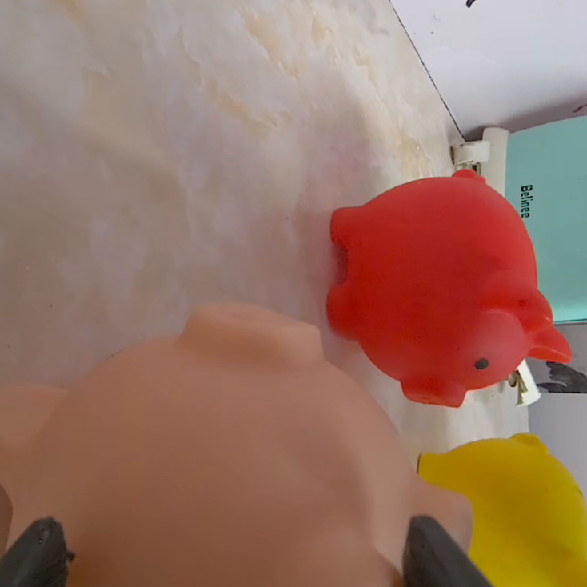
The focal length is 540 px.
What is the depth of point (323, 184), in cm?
32.7
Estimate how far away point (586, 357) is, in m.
0.53
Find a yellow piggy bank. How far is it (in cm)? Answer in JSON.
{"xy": [525, 529], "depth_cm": 34.1}
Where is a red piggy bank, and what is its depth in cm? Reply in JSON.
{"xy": [435, 286], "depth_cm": 26.7}
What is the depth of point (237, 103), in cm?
26.2
